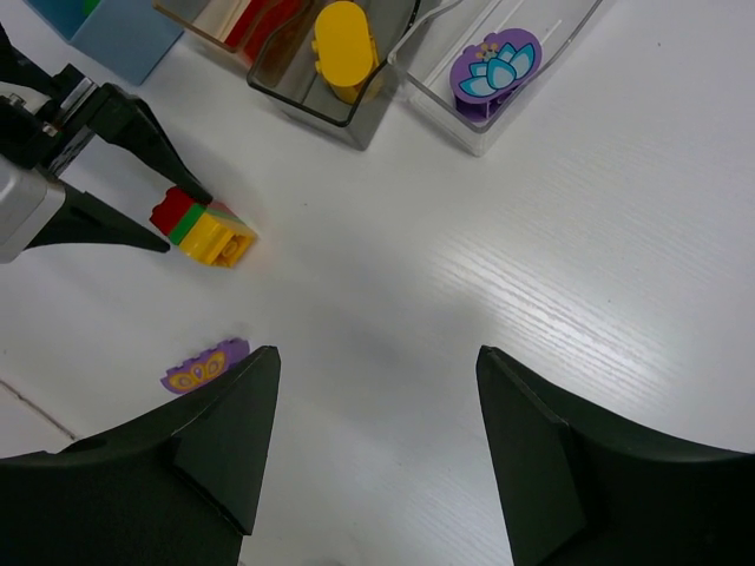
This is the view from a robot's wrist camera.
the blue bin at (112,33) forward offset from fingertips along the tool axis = 287 millimetres
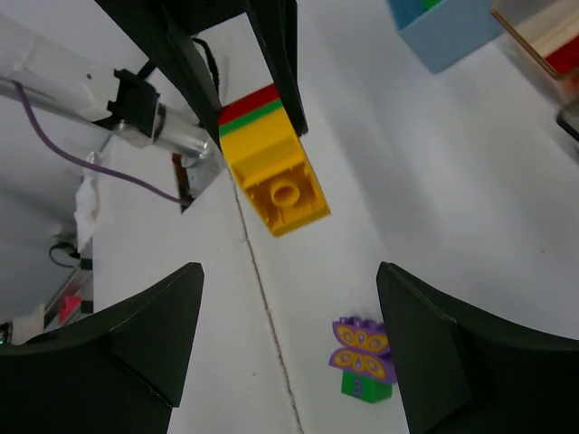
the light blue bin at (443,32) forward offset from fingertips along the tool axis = 220 millimetres
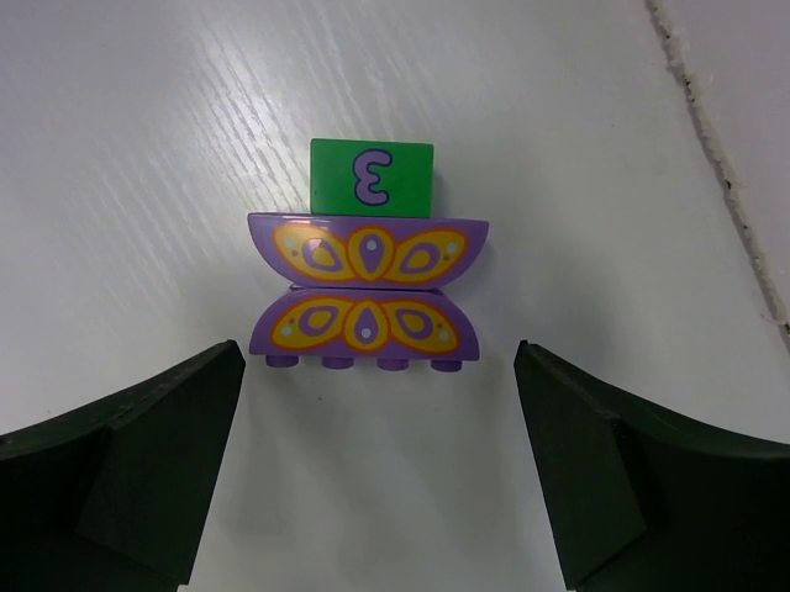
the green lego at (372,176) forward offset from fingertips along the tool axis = 22 millimetres
